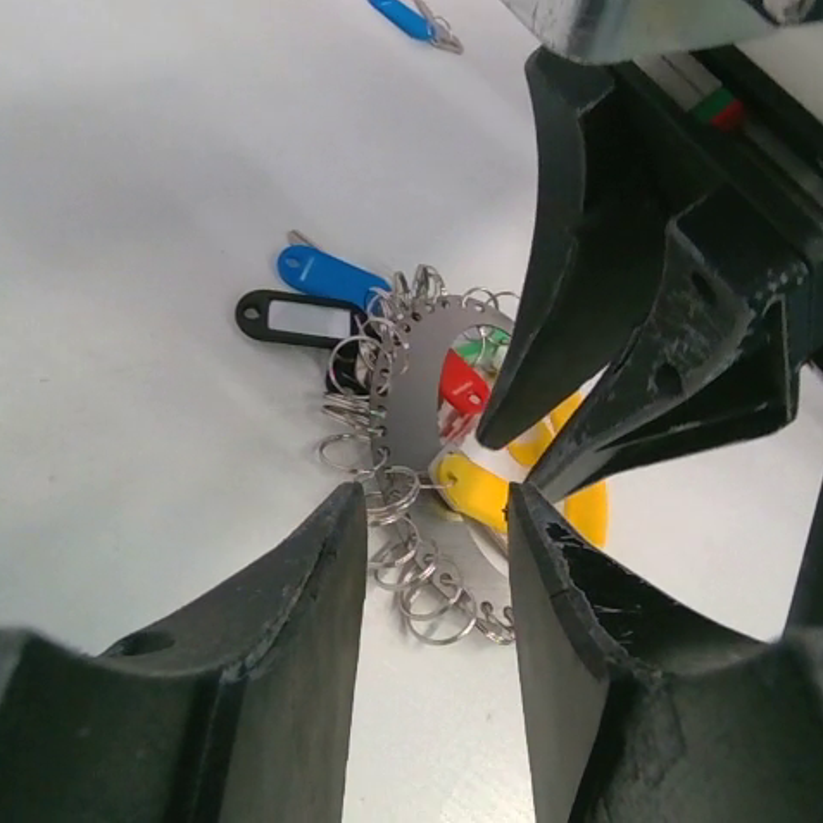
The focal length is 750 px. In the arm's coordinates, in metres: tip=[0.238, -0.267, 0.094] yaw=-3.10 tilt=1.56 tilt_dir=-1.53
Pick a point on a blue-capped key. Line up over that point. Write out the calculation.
Blue-capped key: at (314, 271)
Spot straight below the gripper: (298, 651)
Error right in the image ≈ -0.015 m (measured parallel to the ground, though from here the point appears right of the landing spot)
Error up in the image ≈ 0.145 m
Image right, in the arm's axes = (cos(yaw), sin(yaw)) = (cos(-3.10), sin(-3.10)) = (-0.999, -0.042)
Image up, in the arm's axes = (-sin(yaw), cos(yaw)) = (0.042, -0.999)
Move = error right * image right + error up * image up = -0.015 * (-0.999, -0.042) + 0.145 * (0.042, -0.999) = (0.021, -0.144) m
Goal = tip + move = (0.238, -0.267) + (0.021, -0.144) = (0.259, -0.411) m
Distance to move = sqrt(0.021^2 + (-0.144)^2) = 0.146 m
Lined up before the move (within 0.02 m)? 0.146 >= 0.02, so no
